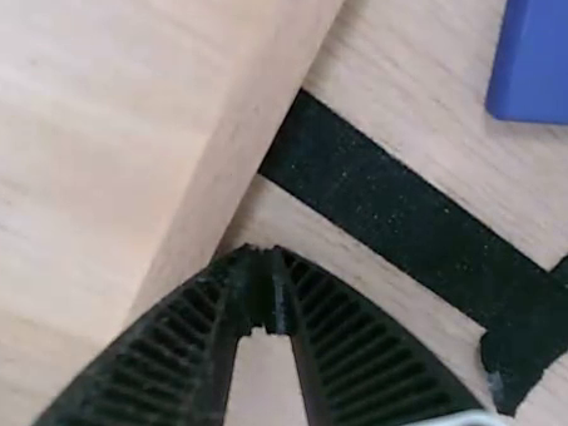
### Please report the distance between the lens and point (143, 178).
It's roughly 114mm from the lens.

### how far between point (236, 295) and point (143, 178)
That's roughly 30mm.

### Report the depth value at point (236, 295).
I'd say 107mm.

### How far do you reckon point (487, 49) is from point (365, 238)?
Looks like 44mm.

### Could you estimate how far point (20, 212) is from the camera?
I'd estimate 118mm.

